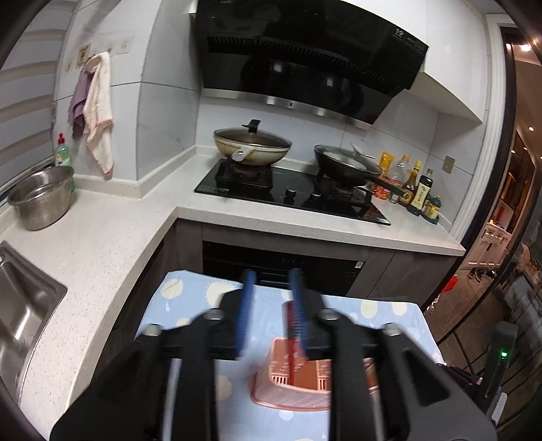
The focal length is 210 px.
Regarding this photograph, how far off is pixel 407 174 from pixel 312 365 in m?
1.208

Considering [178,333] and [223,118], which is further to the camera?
[223,118]

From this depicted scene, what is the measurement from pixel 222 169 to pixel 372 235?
0.599 meters

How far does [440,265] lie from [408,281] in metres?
0.208

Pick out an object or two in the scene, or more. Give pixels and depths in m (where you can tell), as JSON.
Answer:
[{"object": "white counter", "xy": [101, 257], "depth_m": 0.328}, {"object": "sink", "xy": [20, 319]}, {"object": "red utensil", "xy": [291, 339]}, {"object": "holder", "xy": [291, 386], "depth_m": 0.162}, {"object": "steel colander", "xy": [42, 196]}]

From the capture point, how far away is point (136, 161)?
0.508 m

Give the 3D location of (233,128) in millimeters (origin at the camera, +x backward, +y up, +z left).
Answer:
(-788, 375, 154)

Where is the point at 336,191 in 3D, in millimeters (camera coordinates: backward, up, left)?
(-873, 125, -285)

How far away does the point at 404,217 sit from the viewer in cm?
88.1

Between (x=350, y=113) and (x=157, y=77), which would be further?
(x=350, y=113)

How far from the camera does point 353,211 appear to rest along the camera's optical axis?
0.777m

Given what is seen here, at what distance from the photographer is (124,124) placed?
443 millimetres

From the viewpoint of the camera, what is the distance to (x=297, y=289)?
4.01 inches

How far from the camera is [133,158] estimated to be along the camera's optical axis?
1.644 ft

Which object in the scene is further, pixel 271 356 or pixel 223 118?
pixel 223 118

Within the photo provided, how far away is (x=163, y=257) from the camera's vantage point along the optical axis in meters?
0.517

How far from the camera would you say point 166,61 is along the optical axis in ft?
1.532

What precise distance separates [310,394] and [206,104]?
1172 mm
